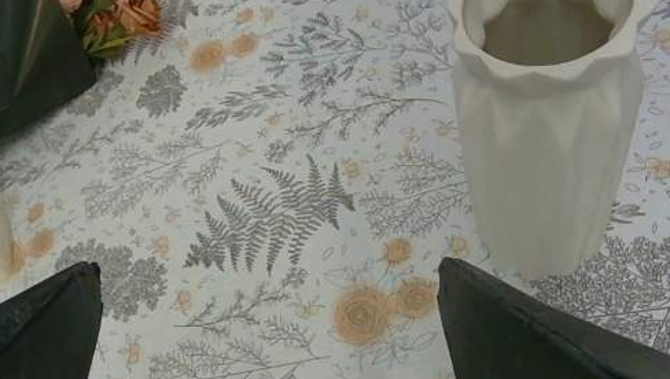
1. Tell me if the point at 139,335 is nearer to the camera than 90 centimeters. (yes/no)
yes
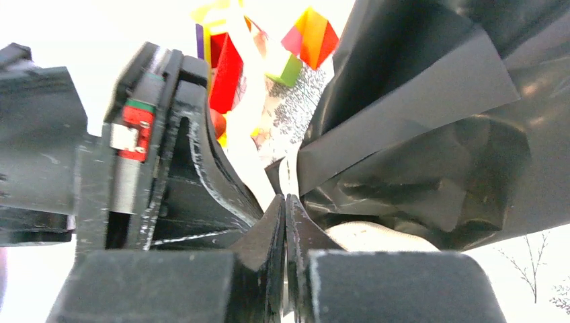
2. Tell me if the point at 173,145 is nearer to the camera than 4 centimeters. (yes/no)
no
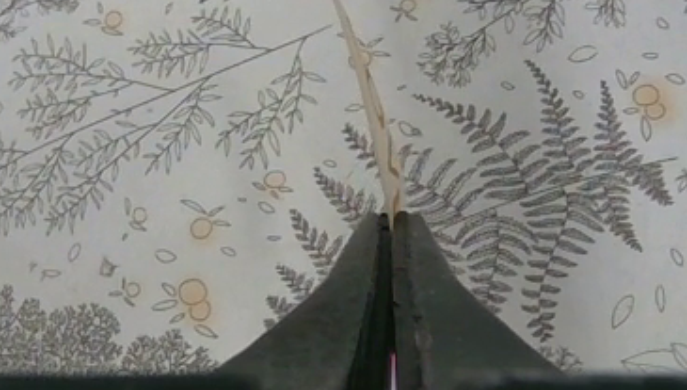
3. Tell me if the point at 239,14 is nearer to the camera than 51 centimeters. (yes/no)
yes
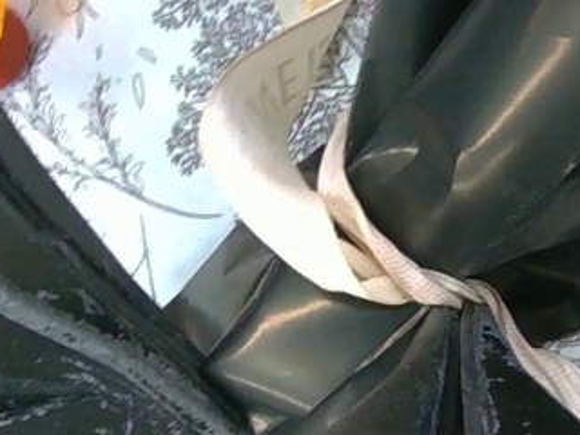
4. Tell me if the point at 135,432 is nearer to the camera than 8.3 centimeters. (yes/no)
no
